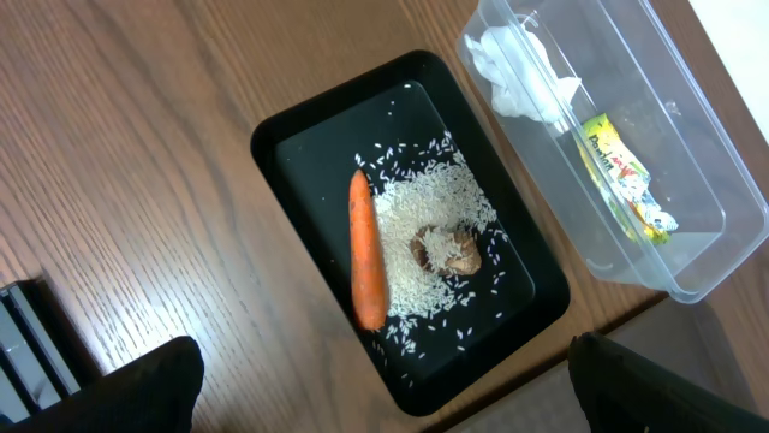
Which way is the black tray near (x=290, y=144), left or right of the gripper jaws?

left

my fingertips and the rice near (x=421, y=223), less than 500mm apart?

yes

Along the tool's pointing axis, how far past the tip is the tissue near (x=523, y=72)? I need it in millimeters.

281mm

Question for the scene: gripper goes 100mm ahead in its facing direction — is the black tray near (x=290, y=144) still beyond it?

yes

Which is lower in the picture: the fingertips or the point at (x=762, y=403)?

the point at (x=762, y=403)

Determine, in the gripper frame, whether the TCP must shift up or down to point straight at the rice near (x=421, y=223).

down

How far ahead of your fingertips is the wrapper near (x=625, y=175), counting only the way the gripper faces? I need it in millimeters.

312mm

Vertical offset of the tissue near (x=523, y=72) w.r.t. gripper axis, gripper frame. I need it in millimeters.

up by 37mm

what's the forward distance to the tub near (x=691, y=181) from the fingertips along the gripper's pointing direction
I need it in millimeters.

286mm

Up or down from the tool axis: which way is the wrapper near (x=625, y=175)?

down

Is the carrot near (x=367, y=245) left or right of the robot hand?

left

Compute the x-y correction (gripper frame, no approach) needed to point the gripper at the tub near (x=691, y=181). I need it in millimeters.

right by 298mm, then down by 62mm

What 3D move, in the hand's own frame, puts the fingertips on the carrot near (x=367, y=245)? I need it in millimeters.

left by 17mm, then down by 96mm, then forward by 217mm

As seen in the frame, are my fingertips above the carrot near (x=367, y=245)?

no

